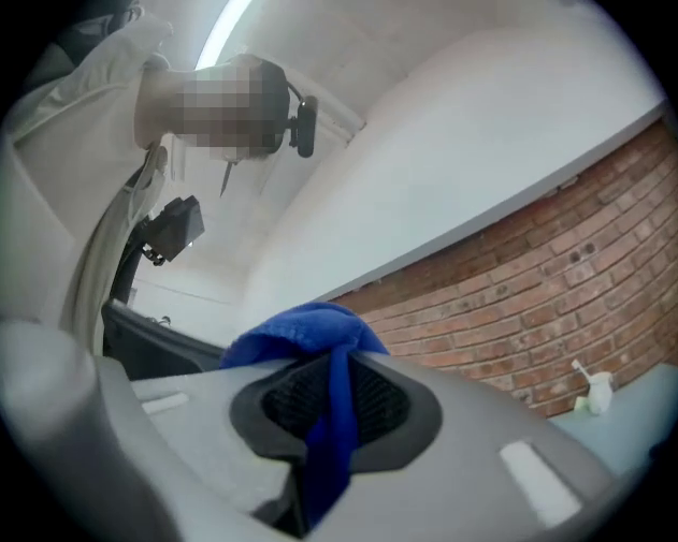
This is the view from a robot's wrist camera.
Query: Compute the depth of point [406, 366] in camera coordinates.
A: 15 cm B: 4 cm C: 8 cm
Result: C
Query: Give me the range from the camera to point [380, 318].
A: 35 cm B: 77 cm
Result: B
Query: I need to know: is point [378, 366] nearer the camera than point [350, 278] is?
A: Yes B: No
Result: A
Query: What distance separates point [455, 351] from the camera?
A: 19 cm B: 48 cm C: 30 cm D: 12 cm
Result: B
Query: So is point [474, 310] further from the camera than 19 cm, would you say?
A: Yes B: No
Result: A
